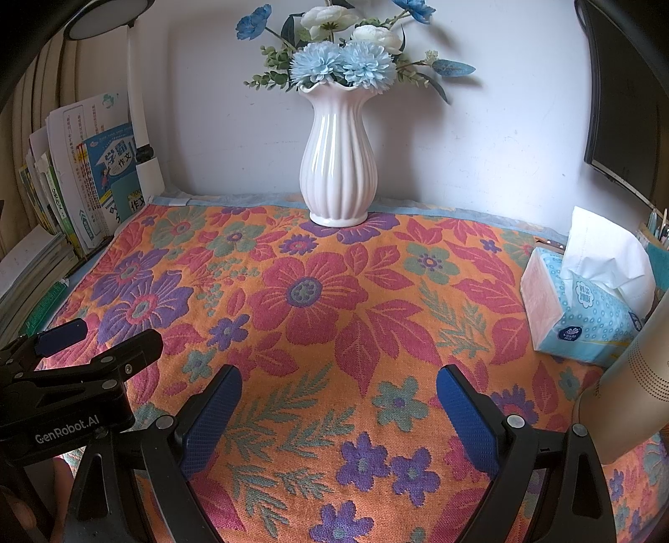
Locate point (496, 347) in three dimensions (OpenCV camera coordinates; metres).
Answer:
(0.122, 0.040, 0.168)

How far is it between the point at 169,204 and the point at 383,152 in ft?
1.172

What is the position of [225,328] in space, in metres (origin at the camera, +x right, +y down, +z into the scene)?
(-0.086, 0.025, 0.187)

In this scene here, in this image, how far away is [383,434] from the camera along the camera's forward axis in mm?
128

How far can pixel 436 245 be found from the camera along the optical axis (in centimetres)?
27.3

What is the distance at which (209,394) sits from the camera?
80mm

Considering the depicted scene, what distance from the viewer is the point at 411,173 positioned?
1.173ft

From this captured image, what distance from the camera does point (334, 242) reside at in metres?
0.275

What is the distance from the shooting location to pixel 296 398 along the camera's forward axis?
0.145 metres

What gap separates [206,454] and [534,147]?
508mm

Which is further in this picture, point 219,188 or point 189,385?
point 219,188

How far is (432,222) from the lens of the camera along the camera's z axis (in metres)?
0.307

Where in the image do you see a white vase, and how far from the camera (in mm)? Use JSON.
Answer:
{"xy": [338, 167], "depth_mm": 248}

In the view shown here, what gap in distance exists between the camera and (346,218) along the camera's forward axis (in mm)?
294

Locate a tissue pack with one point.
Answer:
[585, 309]

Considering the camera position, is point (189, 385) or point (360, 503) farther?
point (189, 385)

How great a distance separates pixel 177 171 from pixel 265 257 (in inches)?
13.98

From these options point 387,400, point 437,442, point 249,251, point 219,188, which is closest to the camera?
point 437,442

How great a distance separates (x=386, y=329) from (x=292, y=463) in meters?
0.113
